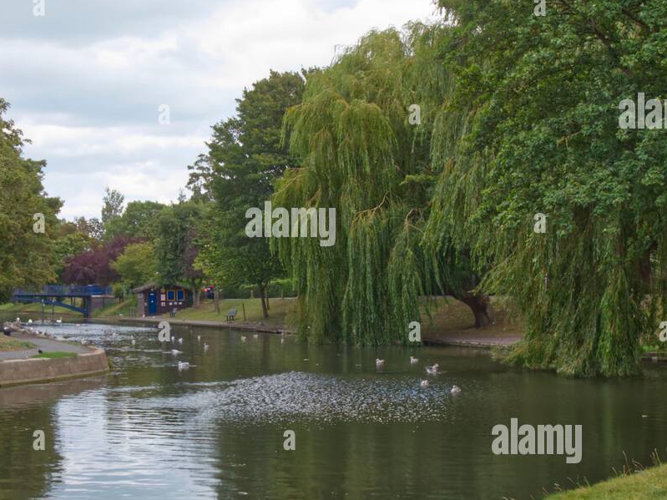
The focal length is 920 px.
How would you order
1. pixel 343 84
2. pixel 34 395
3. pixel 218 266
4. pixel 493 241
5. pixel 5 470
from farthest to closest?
pixel 218 266 → pixel 343 84 → pixel 493 241 → pixel 34 395 → pixel 5 470

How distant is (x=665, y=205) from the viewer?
58.2ft

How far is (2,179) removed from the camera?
1854 inches

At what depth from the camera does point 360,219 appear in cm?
3884

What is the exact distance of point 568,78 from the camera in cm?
1793

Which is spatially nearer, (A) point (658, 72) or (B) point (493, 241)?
(A) point (658, 72)

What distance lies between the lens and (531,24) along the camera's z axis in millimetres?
17376

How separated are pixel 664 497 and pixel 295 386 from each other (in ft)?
54.8

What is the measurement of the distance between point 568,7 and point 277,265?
47739mm

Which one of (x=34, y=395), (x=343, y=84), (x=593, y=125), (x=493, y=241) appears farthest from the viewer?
(x=343, y=84)

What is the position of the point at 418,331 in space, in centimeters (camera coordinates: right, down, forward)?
(348, 336, 3794)

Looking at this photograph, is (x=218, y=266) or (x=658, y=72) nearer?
(x=658, y=72)

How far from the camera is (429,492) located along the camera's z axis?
1240 centimetres

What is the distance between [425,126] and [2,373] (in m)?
20.5

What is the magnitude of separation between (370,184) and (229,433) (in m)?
23.8

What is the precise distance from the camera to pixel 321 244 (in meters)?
40.4

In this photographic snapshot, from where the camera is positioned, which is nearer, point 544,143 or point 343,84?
point 544,143

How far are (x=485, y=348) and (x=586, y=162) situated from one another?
24.6 meters

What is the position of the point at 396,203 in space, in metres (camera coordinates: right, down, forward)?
(2.71, -2.00, 39.76)

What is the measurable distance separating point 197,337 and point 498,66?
1499 inches

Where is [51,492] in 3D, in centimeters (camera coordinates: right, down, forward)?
(-369, 318, 1187)

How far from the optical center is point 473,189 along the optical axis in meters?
30.9

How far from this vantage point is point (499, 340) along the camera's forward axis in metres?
41.9
